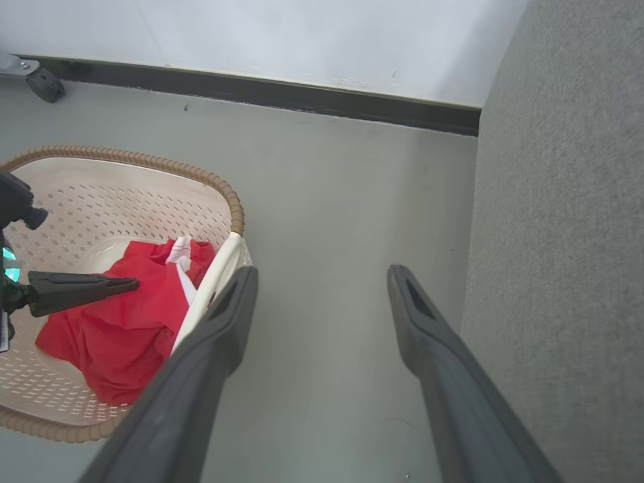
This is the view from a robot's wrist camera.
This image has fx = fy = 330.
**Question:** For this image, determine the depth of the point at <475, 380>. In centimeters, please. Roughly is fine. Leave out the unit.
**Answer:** 7

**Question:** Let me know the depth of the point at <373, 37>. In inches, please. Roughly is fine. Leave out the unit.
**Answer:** 17

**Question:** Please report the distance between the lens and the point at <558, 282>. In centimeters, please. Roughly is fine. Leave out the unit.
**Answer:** 13

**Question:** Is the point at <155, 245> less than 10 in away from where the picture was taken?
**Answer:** No.

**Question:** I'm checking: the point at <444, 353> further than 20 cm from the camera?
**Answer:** No.

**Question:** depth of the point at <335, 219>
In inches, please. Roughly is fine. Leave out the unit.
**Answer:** 18

